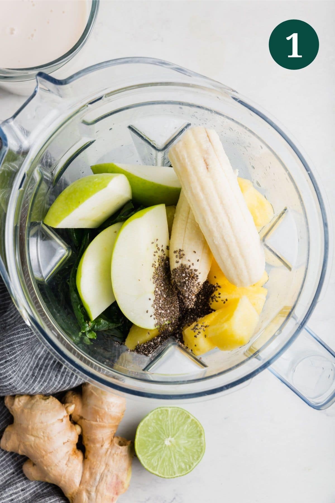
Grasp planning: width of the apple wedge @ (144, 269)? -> Around 3.4 centimetres across.
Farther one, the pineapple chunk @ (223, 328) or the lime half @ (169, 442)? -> The lime half, it's more distant.
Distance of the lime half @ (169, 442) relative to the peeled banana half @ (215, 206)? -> 20.0 centimetres
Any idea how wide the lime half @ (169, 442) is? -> It's about 5.1 centimetres across.
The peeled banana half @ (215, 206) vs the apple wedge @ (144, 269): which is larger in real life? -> That would be the peeled banana half.
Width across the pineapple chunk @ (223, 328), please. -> Something like 2.5 centimetres.
